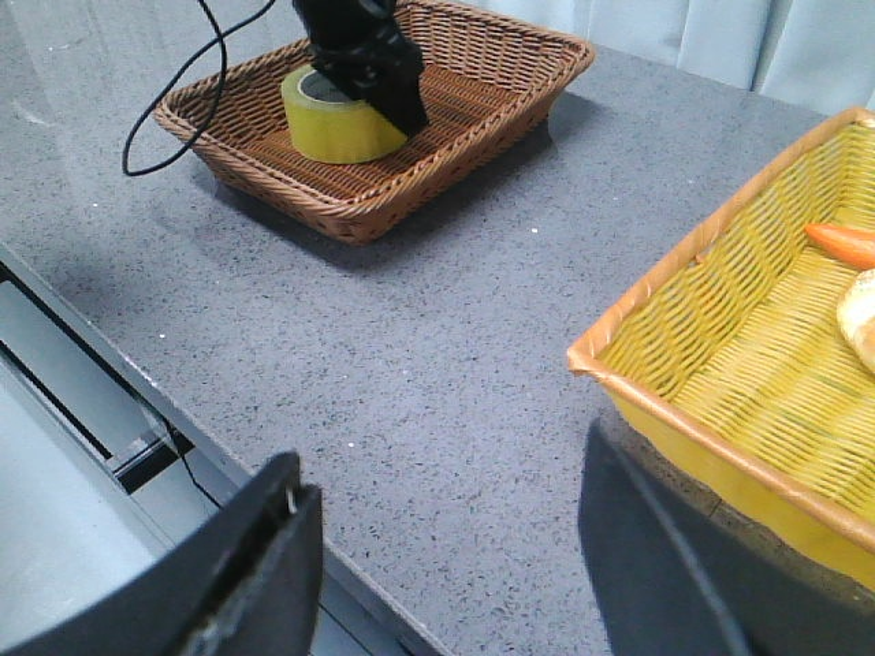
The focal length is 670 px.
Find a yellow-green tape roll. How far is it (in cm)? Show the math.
Location: (335, 129)
Edges: (282, 95), (377, 156)
Apparent size = sqrt((377 - 282)^2 + (156 - 95)^2) = 113 px
Actual size: about 9.4 cm
Distance from the camera = focal length * actual size / apparent size = 670 * 9.4 / 113 = 55.7 cm
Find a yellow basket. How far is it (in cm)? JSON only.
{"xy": [721, 356], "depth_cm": 42.1}
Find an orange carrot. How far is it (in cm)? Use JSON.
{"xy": [849, 245], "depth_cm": 47.2}
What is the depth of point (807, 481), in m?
0.355
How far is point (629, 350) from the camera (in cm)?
36.1
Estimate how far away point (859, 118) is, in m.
0.518
